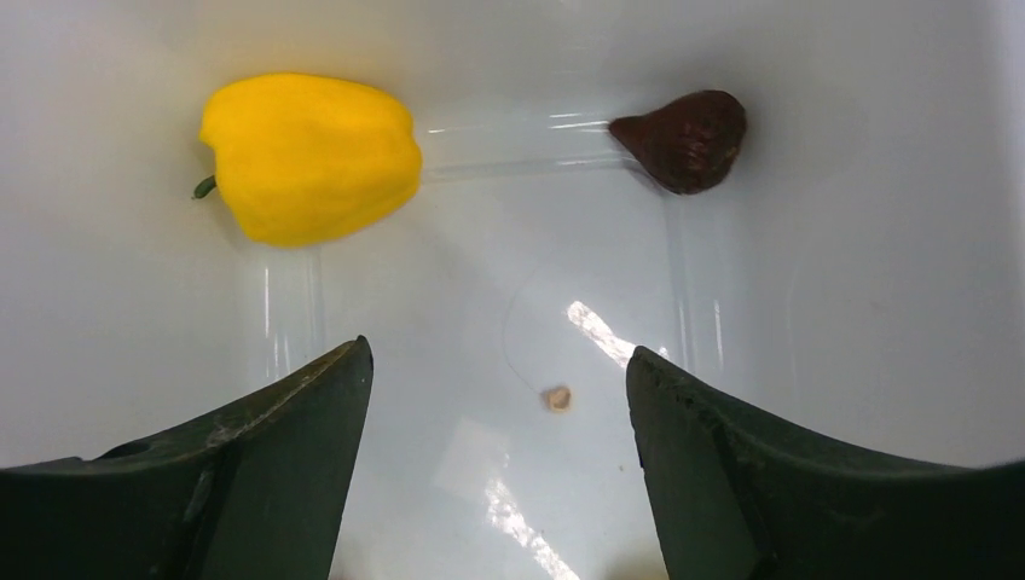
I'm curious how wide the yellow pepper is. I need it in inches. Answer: 3.4 inches
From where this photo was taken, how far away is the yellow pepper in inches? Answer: 8.7 inches
